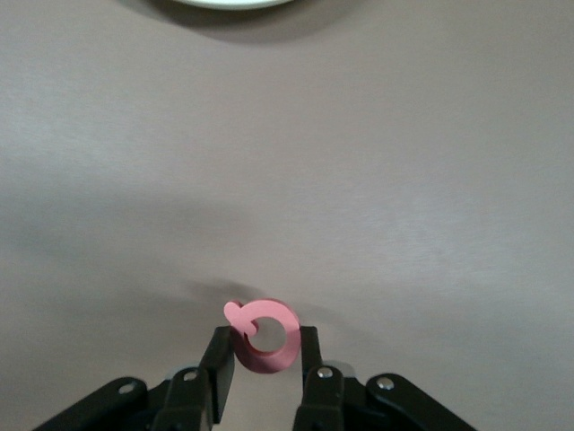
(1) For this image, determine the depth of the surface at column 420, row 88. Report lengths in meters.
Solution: ~0.208 meters.
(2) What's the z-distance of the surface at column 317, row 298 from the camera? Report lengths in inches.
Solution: ~7.8 inches.
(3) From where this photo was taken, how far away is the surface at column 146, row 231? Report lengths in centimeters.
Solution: ~19.2 centimeters.
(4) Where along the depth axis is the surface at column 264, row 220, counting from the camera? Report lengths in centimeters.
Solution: ~19.8 centimeters.
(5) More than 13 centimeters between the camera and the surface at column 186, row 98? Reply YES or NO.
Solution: YES.
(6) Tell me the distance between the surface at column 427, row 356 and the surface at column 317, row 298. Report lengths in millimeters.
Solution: ~74 millimeters.
